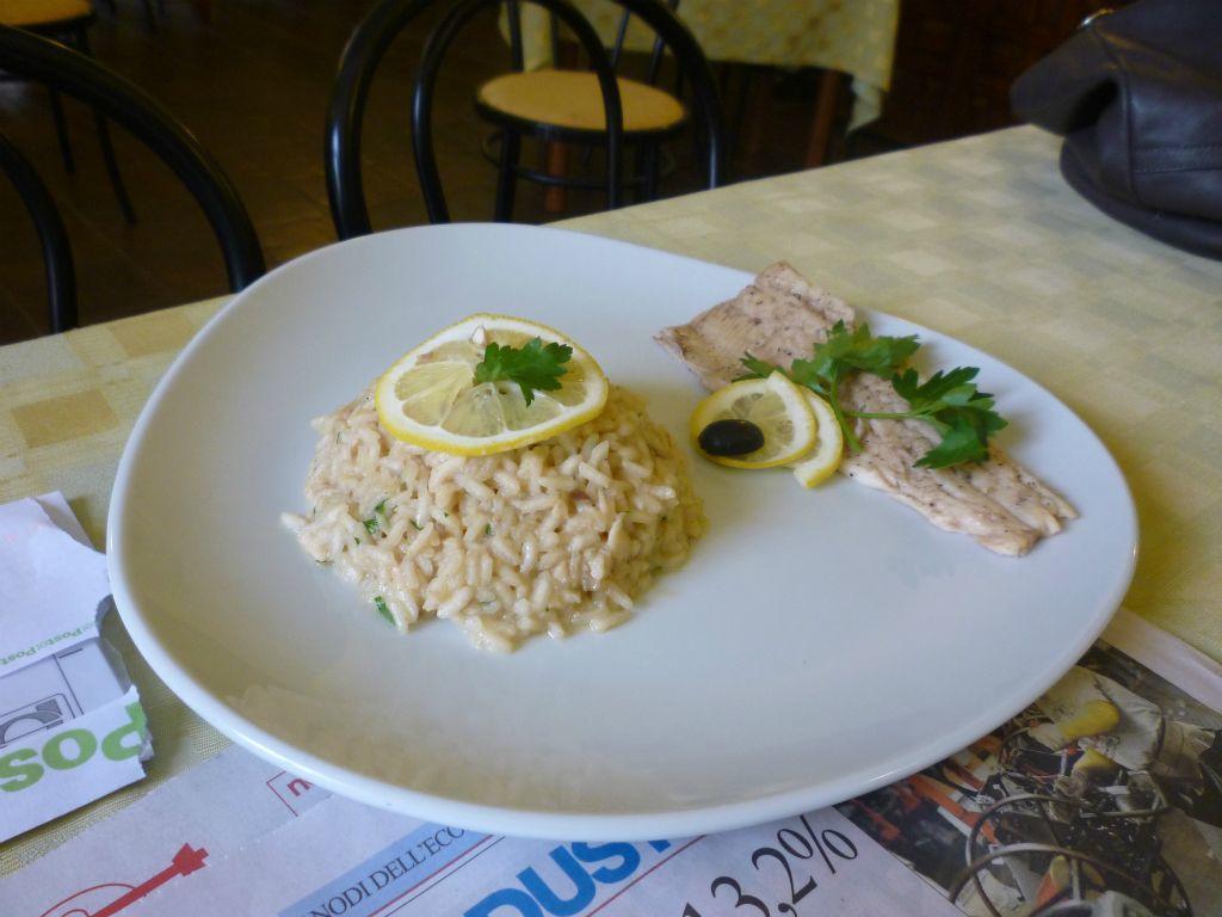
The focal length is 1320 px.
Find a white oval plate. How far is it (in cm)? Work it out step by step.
Location: (650, 695)
Edge pixels: (115, 504), (1082, 651)
Apparent size = √((1082 - 115)² + (651 - 504)²) = 978 px
Physical size ≈ 26.1 cm
Distance = focal length · physical size / apparent size = 1320 · 26.1 / 978 = 35.2 cm
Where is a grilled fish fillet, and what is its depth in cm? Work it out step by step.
Location: (883, 443)
Edge pixels: (715, 307), (1037, 539)
Apparent size = √((1037 - 715)² + (539 - 307)²) = 397 px
Physical size ≈ 12.7 cm
Distance = focal length · physical size / apparent size = 1320 · 12.7 / 397 = 42.2 cm
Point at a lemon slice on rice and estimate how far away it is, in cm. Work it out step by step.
Location: (489, 406)
Edge pixels: (374, 397), (606, 385)
Apparent size = √((606 - 374)² + (397 - 385)²) = 232 px
Physical size ≈ 6.5 cm
Distance = focal length · physical size / apparent size = 1320 · 6.5 / 232 = 37.0 cm
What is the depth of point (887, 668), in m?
0.345
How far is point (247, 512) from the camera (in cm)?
37.1
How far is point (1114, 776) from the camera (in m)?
0.328
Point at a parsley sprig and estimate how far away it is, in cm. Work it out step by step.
Location: (923, 398)
Edge pixels: (747, 354), (999, 429)
Apparent size = √((999 - 747)² + (429 - 354)²) = 263 px
Physical size ≈ 8.4 cm
Distance = focal length · physical size / apparent size = 1320 · 8.4 / 263 = 42.2 cm
